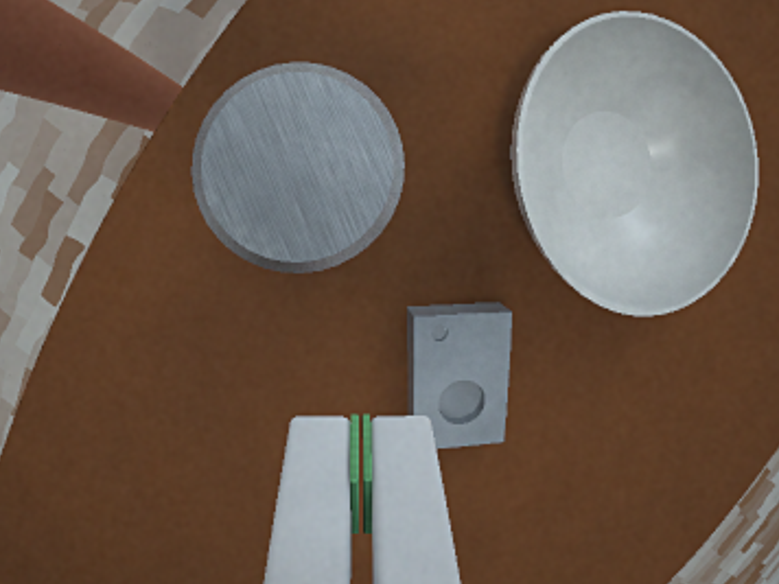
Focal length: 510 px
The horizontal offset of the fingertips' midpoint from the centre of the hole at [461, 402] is 8.8 centimeters.
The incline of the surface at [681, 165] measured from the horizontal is 33°.
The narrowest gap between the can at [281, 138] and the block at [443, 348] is 5.7 centimeters.
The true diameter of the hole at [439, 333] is 0.9 centimeters.
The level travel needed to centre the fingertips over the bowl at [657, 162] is 17.6 centimeters.
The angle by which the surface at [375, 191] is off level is 1°.
